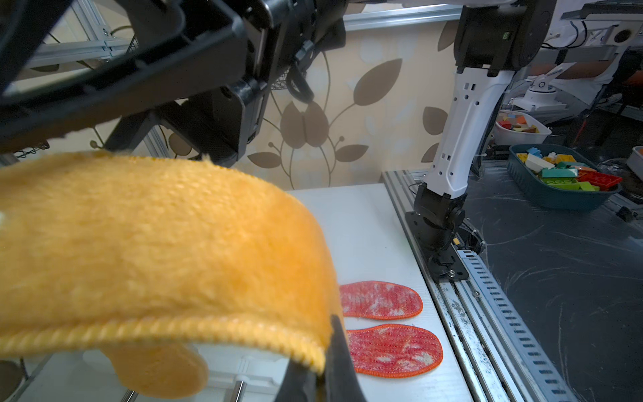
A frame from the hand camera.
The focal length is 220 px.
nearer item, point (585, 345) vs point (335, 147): Point (585, 345).
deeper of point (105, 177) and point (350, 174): Point (350, 174).
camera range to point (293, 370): 6.5 cm.
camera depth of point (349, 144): 73.4 cm.
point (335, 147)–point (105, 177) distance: 70.1 cm.
